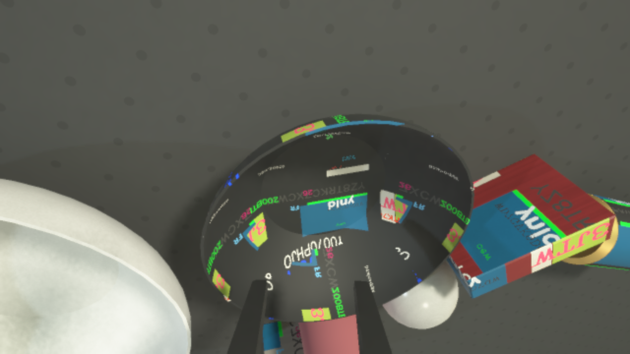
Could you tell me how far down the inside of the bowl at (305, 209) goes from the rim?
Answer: approximately 45 millimeters
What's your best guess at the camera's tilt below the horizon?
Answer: approximately 51 deg
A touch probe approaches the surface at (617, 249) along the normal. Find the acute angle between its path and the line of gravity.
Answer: approximately 13 deg
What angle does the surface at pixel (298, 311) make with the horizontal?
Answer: approximately 76 deg
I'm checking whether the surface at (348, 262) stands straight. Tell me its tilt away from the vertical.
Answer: approximately 40 deg
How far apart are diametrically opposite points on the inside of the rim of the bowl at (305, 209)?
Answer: approximately 139 millimeters
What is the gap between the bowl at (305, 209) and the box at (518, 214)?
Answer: approximately 4 millimeters
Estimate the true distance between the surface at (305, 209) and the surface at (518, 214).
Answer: approximately 130 millimeters
